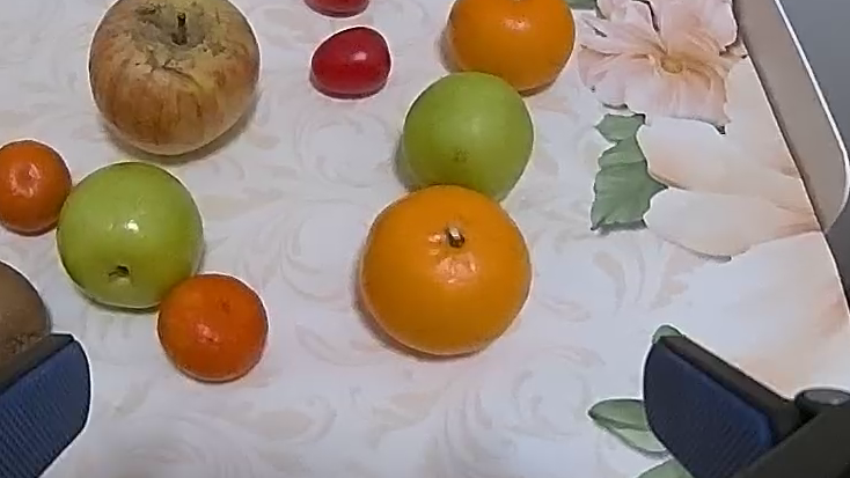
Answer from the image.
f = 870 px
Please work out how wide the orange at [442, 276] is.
60 millimeters.
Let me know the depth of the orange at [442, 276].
285 millimeters.
